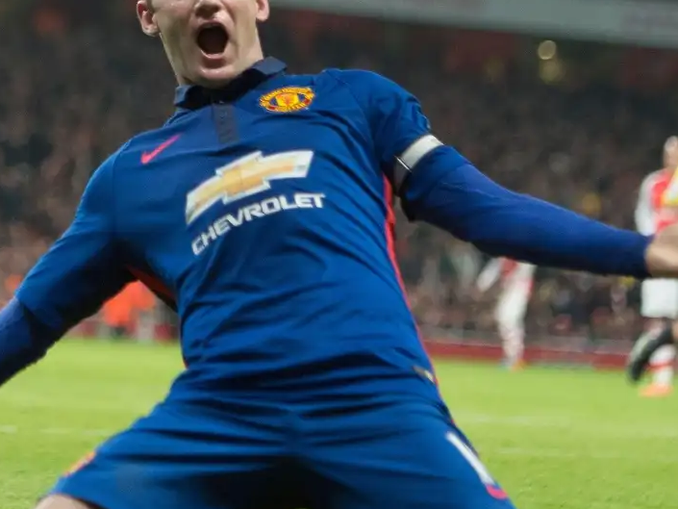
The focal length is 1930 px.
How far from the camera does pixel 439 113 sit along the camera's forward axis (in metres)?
39.7

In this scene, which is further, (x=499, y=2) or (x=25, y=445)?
(x=499, y=2)

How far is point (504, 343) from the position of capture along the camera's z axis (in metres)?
26.6

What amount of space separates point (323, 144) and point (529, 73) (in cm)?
3918

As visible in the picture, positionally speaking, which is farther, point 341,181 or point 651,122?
point 651,122

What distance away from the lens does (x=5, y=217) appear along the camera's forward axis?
31964 millimetres

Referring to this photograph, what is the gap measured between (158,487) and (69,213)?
28.6 metres

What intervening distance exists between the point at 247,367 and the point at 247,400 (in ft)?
0.24

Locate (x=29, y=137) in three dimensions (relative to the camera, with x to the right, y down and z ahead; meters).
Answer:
(-5.64, -2.14, 34.96)

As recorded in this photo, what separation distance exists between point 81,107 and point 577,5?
10688 millimetres

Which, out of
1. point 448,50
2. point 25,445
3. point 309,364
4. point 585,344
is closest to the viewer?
point 309,364

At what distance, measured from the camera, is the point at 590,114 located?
4087cm

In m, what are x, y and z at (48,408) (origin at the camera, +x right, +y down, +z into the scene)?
(-1.78, 0.94, 11.75)

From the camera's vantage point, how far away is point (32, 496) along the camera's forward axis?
695 cm

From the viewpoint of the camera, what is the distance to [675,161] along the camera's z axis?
18.8 m

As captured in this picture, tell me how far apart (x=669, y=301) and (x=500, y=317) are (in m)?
6.54

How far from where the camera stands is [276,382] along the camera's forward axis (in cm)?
421

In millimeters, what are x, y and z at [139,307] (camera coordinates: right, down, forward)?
(-3033, 806, 29250)

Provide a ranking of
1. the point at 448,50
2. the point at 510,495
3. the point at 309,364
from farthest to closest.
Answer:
the point at 448,50 → the point at 510,495 → the point at 309,364

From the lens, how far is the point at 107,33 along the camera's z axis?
134ft

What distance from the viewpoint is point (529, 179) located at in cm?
3690

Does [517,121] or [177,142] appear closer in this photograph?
[177,142]

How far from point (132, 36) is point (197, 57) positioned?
3595 centimetres
